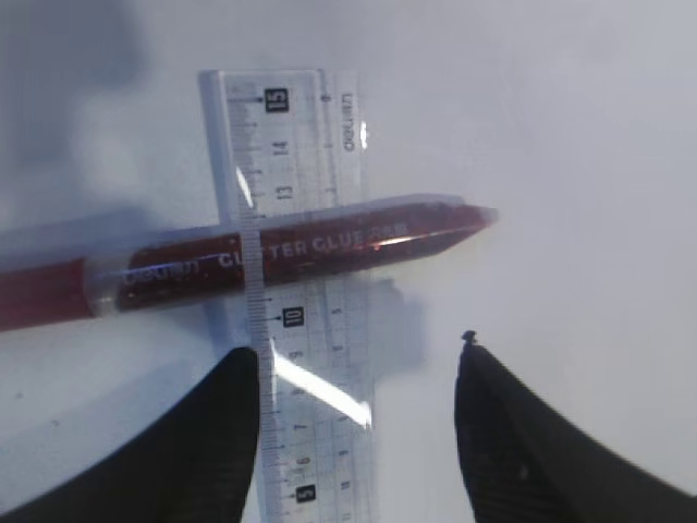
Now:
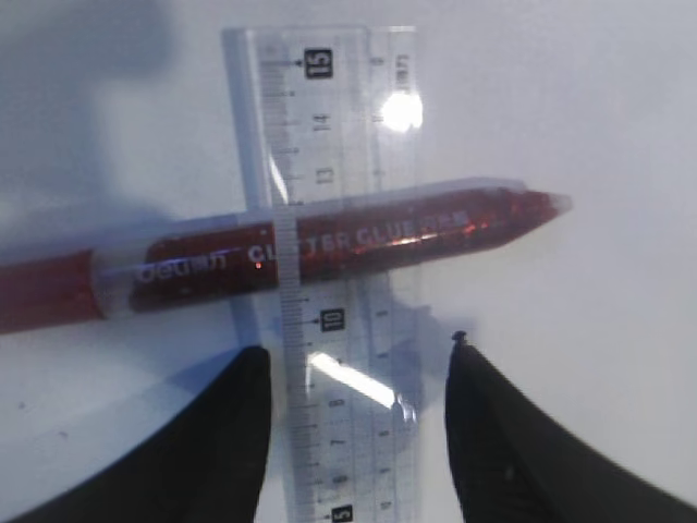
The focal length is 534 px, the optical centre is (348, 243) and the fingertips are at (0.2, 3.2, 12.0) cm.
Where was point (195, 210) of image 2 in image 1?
[174, 223]
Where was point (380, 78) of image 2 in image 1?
[329, 112]
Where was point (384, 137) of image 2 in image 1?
[334, 161]
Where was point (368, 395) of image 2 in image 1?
[327, 384]
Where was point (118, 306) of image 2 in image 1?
[105, 306]
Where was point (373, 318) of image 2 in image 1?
[328, 315]
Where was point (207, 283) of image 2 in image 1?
[183, 286]
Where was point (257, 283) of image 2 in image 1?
[226, 285]
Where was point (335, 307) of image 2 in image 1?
[296, 306]
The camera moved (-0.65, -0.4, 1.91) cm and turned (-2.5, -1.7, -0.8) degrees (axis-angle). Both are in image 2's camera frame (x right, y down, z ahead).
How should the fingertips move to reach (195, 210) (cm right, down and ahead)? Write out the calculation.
Match in image 1: (174, 223)
Lens distortion: small
Corrected for the turn = (174, 223) rotated by (2.5, 1.7, 0.8) degrees = (191, 198)
Disparity in y = 198 - 210 = -12 px
Pixels from centre = 198 - 243 = -45 px
Depth = (focal length * move down - pixels from centre * move ahead) / disparity = (534 * (-0.4) - (-45) * 1.91) / (-12) = (-213.6 - (-85.95)) / (-12) = -127.65 / (-12) = 10.6 cm
Right of the camera = (x - centre x) * depth / focal length = (195 - 348) * 10.6 / 534 = -3.0 cm
Down from the camera = (y - centre y) * depth / focal length = (210 - 243) * 10.6 / 534 = -0.7 cm
From the fingertips = (right, down, depth) - fingertips = (-3.0, -0.7, 10.6) - (0.2, 3.2, 12.0) = (-3.2, -3.9, -1.4) cm
Between the fingers? no
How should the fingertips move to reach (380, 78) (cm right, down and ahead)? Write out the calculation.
Match in image 1: (329, 112)
Lens distortion: small
Corrected for the turn = (329, 112) rotated by (2.5, 1.7, 0.8) degrees = (347, 87)
Disparity in x = 347 - 380 = -33 px
Pixels from centre = 347 - 348 = -1 px
Depth = (focal length * move right - pixels from centre * move ahead) / disparity = (534 * (-0.65) - (-1) * 1.91) / (-33) = (-347.1 - (-1.91)) / (-33) = -345.19 / (-33) = 10.5 cm
Right of the camera = (x - centre x) * depth / focal length = (380 - 348) * 10.5 / 534 = 0.6 cm
Down from the camera = (y - centre y) * depth / focal length = (78 - 243) * 10.5 / 534 = -3.2 cm
From the fingertips = (right, down, depth) - fingertips = (0.6, -3.2, 10.5) - (0.2, 3.2, 12.0) = (0.4, -6.4, -1.5) cm
Between the fingers? no
